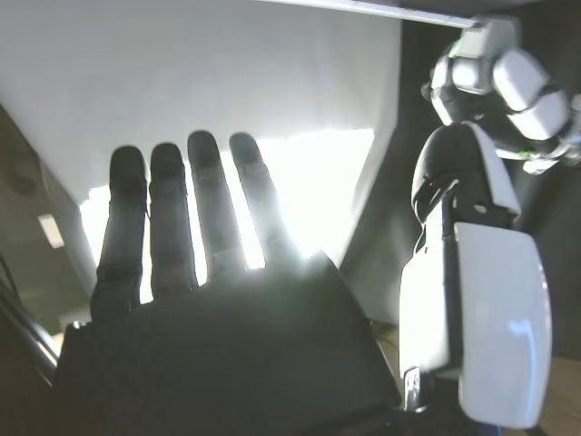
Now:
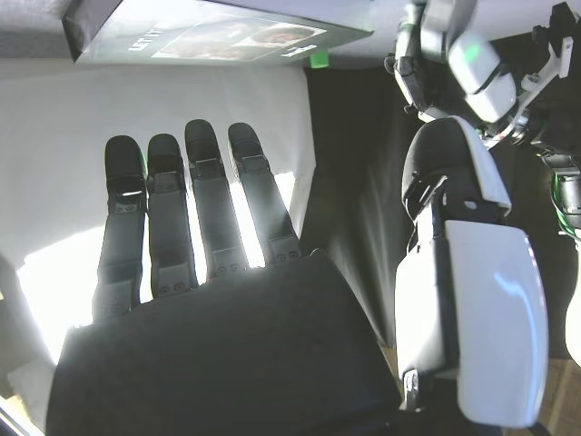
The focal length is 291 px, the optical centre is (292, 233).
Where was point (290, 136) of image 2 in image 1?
[375, 90]
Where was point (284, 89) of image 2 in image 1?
[377, 33]
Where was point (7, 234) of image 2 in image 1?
[86, 174]
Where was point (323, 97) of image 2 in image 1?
[416, 47]
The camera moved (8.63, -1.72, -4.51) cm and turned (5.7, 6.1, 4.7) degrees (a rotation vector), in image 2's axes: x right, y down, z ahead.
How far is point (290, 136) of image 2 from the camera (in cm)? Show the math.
Same point in image 1: (375, 90)
Lens distortion: small
Corrected for the turn = (375, 90) rotated by (-5.7, -6.1, -4.7) degrees = (330, 122)
Disparity in x = 330 - 290 = 40 px
Pixels from centre = 330 - 292 = 38 px
Depth = (focal length * move right - pixels from centre * move ahead) / disparity = (291 * 8.63 - 38 * (-4.51)) / 40 = (2511.33 - (-171.38)) / 40 = 2682.71 / 40 = 67.1 cm
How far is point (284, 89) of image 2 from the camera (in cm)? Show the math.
Same point in image 1: (377, 33)
Lens distortion: too large to triangulate
Depth ~ 60.9 cm
